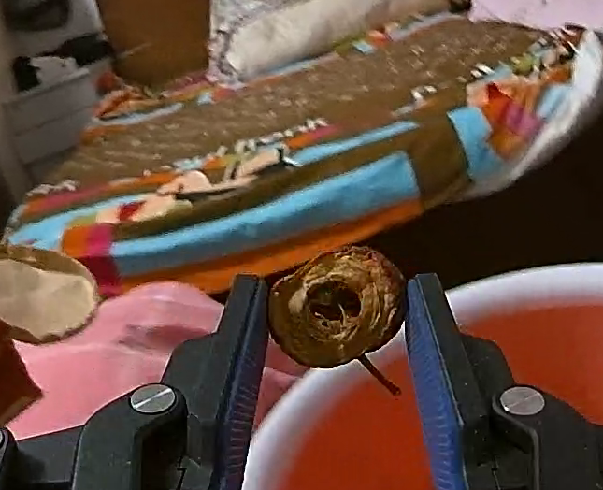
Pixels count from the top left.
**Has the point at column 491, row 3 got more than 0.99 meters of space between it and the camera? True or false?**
True.

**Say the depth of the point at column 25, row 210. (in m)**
1.13

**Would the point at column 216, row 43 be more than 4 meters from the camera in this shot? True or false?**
False.

